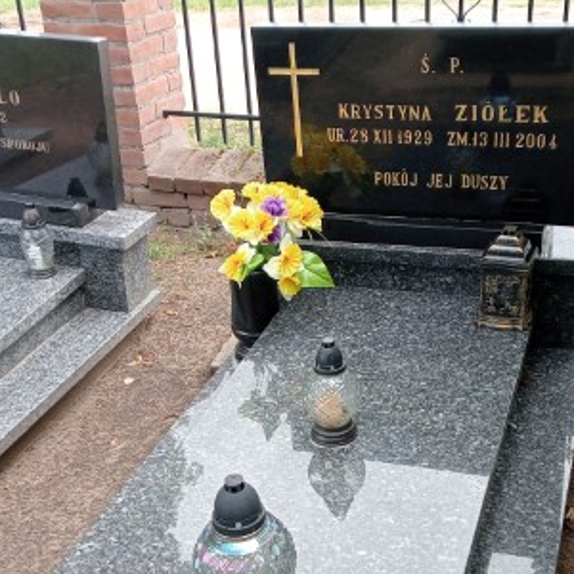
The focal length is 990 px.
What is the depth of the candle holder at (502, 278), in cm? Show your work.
Opposite edges: (508, 226), (503, 330)
Real span ≈ 26.4 cm
Span in the image = √((508 − 503)² + (330 − 226)²) = 104 px
Distance = focal length × real span ÷ span in the image = 990 × 26.4 ÷ 104 = 251.3 cm
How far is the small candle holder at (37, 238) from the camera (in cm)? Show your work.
Opposite edges: (33, 207), (40, 277)
Real span ≈ 20.6 cm
Span in the image = √((40 − 33)² + (277 − 207)²) = 70 px
Distance = focal length × real span ÷ span in the image = 990 × 20.6 ÷ 70 = 291.3 cm
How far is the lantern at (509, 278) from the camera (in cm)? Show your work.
Opposite edges: (508, 226), (503, 330)
Real span ≈ 26.4 cm
Span in the image = √((508 − 503)² + (330 − 226)²) = 104 px
Distance = focal length × real span ÷ span in the image = 990 × 26.4 ÷ 104 = 251.3 cm
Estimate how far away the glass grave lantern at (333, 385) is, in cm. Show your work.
Opposite edges: (331, 336), (334, 448)
Real span ≈ 25.0 cm
Span in the image = √((334 − 331)² + (448 − 336)²) = 112 px
Distance = focal length × real span ÷ span in the image = 990 × 25.0 ÷ 112 = 221.0 cm
